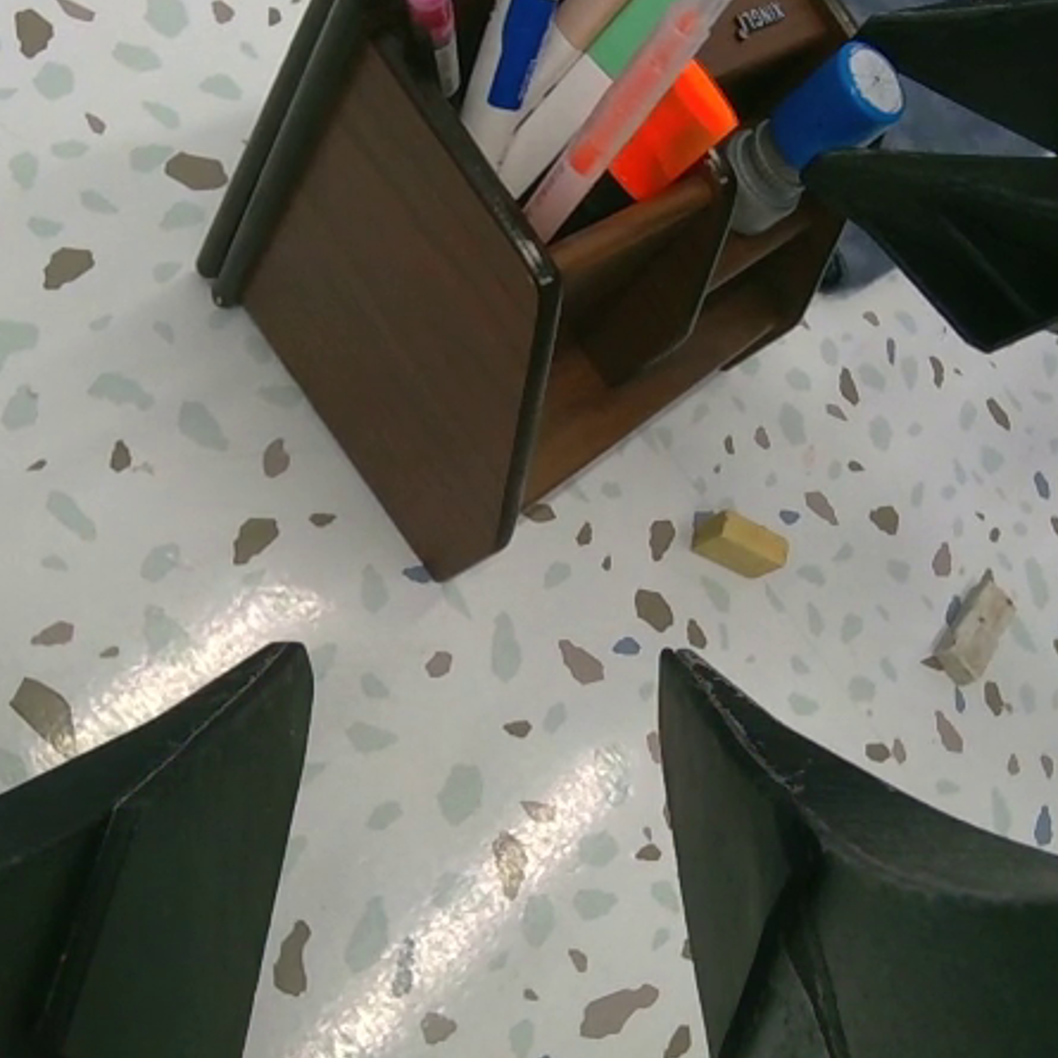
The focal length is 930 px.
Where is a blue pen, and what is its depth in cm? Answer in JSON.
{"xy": [521, 8], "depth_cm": 22.0}
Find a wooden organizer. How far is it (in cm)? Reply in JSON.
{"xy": [367, 238], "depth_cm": 24.9}
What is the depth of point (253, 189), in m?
0.27
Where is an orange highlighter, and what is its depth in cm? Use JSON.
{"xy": [695, 120], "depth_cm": 24.0}
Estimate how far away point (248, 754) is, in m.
0.11
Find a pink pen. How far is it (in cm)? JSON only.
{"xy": [426, 5], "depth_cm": 18.6}
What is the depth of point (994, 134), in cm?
58.8
